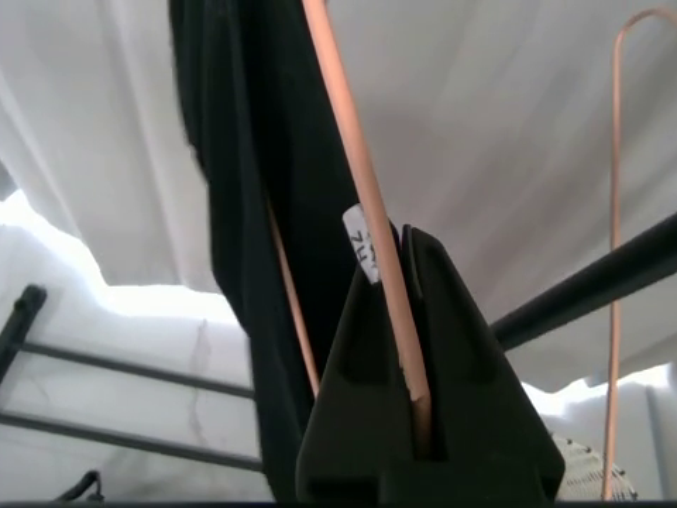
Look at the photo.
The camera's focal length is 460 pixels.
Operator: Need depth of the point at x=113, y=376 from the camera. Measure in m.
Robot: 1.003
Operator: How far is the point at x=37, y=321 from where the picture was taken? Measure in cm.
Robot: 102.0
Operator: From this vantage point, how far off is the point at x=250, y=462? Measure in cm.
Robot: 97.6
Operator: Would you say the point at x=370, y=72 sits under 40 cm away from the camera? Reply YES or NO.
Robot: NO.
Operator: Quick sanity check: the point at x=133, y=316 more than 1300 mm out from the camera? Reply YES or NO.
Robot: NO.
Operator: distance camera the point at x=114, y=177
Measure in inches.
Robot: 28.8
